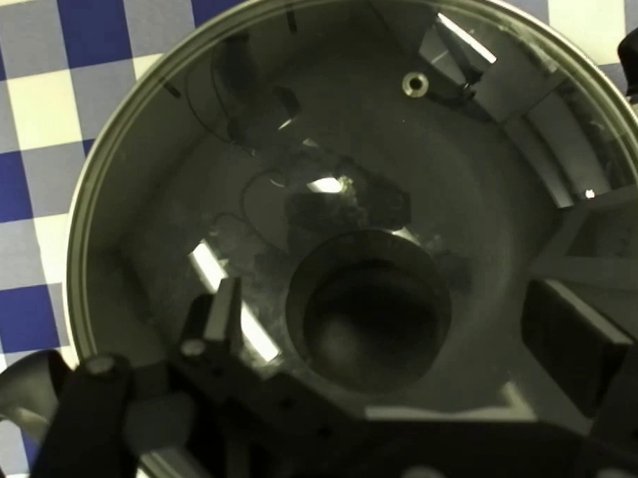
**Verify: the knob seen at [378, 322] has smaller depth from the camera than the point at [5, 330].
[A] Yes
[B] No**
A

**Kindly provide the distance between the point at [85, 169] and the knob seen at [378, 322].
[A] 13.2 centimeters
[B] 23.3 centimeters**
A

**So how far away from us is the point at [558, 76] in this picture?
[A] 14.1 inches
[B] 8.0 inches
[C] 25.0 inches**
B

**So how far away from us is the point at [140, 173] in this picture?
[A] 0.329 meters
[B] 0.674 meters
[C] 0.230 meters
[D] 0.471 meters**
C

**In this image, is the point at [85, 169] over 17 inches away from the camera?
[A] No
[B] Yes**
A

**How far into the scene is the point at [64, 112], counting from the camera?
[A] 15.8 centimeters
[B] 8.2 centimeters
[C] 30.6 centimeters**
C

